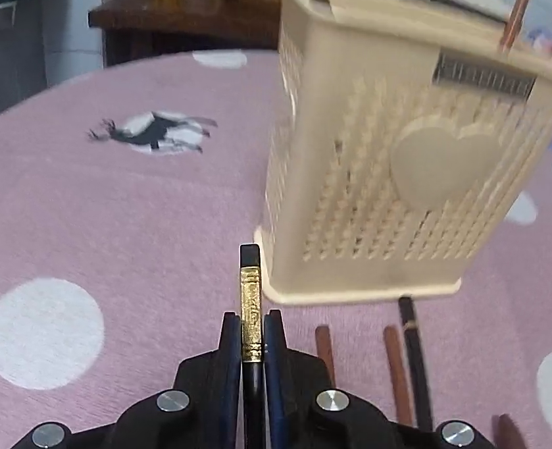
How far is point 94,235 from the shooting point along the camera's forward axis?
0.240m

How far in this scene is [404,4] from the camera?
7.01 inches

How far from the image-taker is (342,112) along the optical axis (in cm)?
14.4

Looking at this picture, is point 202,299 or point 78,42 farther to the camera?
point 78,42

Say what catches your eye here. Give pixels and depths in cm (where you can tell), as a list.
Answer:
- pink dotted tablecloth (41, 239): 22.8 cm
- cream perforated utensil basket (402, 187): 17.3 cm
- gold band (249, 305)

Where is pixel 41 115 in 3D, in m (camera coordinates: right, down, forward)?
(-0.228, -0.107, 0.338)

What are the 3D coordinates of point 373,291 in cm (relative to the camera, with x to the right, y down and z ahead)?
(5.8, 4.0, 23.2)

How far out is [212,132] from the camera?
34.8 cm

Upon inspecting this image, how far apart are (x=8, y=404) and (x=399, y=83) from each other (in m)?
0.223

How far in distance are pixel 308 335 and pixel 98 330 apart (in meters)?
0.112

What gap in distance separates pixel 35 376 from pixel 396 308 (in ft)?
0.670

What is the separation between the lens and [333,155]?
0.157 metres

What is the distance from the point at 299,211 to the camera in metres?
0.180

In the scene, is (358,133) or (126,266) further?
(126,266)

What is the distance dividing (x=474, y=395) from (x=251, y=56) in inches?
18.29

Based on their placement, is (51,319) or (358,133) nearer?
(358,133)

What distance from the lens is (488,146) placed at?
0.162 m

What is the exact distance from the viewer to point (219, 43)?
2.327 feet
